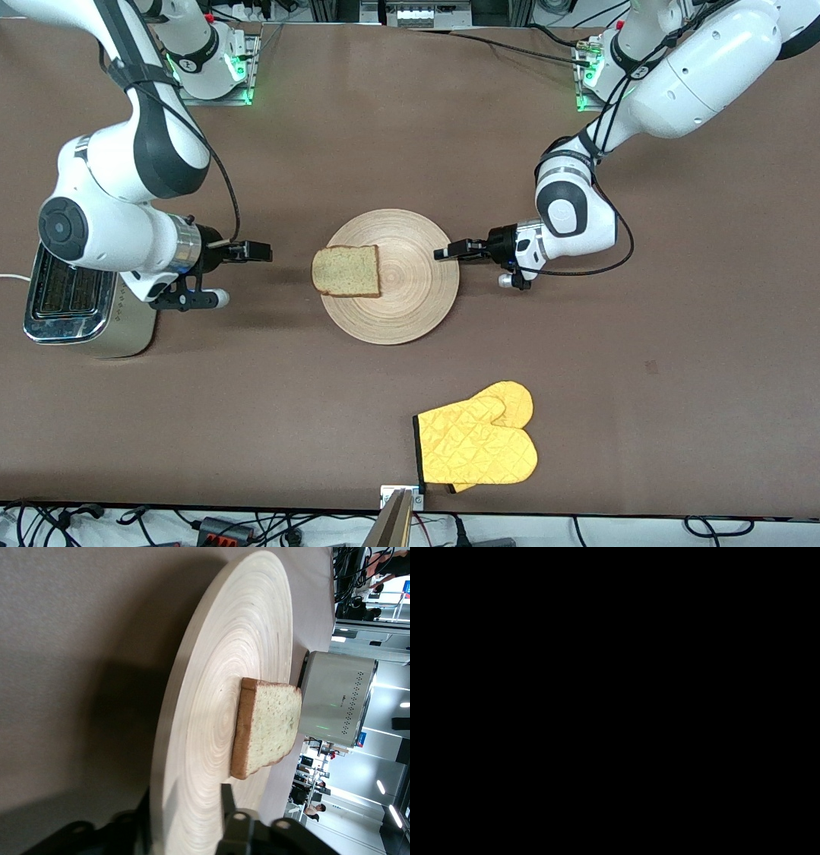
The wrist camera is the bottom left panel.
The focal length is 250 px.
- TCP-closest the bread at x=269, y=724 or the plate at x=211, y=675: The plate
